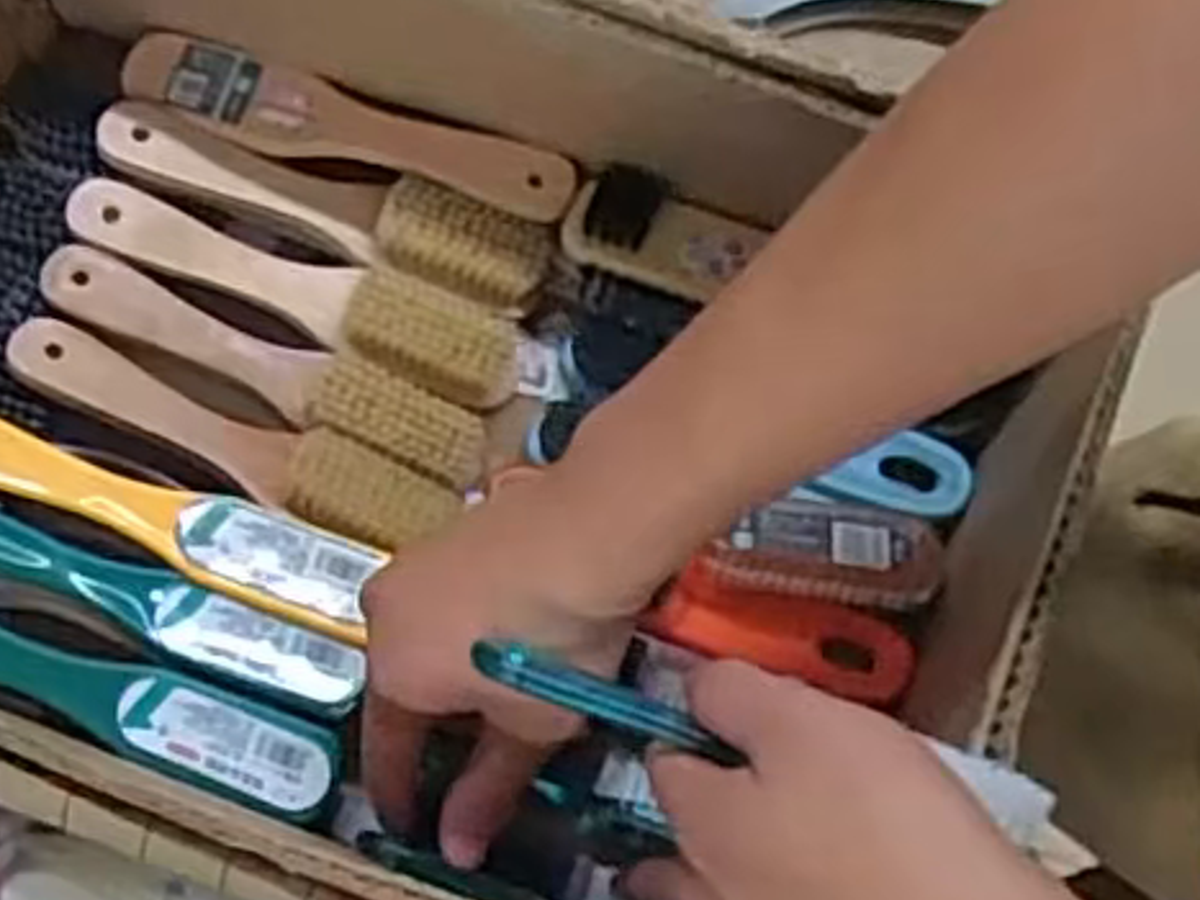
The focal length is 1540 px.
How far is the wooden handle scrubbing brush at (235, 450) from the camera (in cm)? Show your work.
Edges: (7, 343), (448, 522)
Real size across the view ≈ 18.9 cm
Apparent size = √((448 − 7)² + (522 − 343)²) = 476 px
Depth = focal length × real size / apparent size = 1540 × 18.9 / 476 = 61.1 cm
